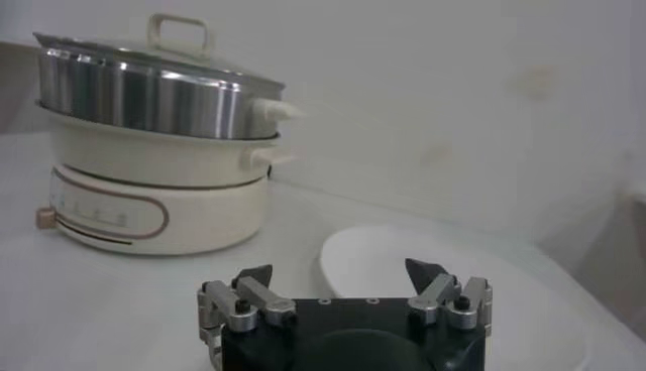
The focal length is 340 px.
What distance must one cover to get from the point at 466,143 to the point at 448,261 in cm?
30.4

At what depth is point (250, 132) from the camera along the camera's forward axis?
0.405 m

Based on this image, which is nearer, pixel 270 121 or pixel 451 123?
pixel 270 121

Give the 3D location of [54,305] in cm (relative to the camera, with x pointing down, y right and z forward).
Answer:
(10.4, -24.3, 29.6)

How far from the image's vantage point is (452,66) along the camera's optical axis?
2.212 feet

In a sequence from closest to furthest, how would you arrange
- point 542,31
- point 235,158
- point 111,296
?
point 111,296
point 235,158
point 542,31

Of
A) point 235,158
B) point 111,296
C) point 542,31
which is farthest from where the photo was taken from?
point 542,31

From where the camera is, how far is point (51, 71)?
0.328 meters

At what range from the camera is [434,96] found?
0.693 metres

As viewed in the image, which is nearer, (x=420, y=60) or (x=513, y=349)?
(x=513, y=349)

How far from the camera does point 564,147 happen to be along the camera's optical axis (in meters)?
0.669

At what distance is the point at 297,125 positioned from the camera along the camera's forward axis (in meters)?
0.761

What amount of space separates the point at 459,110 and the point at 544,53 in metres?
0.182

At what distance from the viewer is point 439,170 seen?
72.5 centimetres

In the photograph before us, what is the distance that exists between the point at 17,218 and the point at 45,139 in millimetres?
422

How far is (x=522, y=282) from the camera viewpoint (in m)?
0.466

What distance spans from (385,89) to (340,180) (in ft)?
0.731

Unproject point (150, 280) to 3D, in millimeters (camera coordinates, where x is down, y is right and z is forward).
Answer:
(97, -187, 355)

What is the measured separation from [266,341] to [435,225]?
631 millimetres

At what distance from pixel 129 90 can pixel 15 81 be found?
821 mm

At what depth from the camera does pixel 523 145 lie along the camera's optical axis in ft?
2.240

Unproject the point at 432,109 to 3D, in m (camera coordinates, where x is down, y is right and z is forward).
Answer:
(-0.168, 0.221, 0.699)
